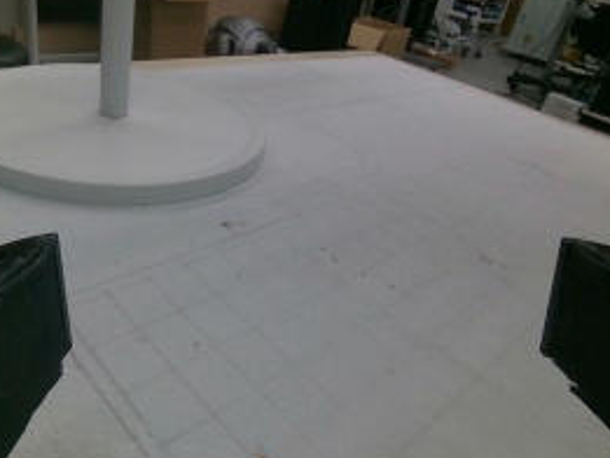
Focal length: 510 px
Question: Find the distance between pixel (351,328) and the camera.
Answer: Approximately 22.0 cm

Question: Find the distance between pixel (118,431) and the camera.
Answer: Approximately 14.9 cm

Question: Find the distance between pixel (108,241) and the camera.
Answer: Approximately 23.0 cm

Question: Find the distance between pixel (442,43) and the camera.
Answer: Approximately 360.0 cm

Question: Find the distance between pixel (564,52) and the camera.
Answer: Approximately 335.7 cm

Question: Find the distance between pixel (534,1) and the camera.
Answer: Approximately 347.7 cm

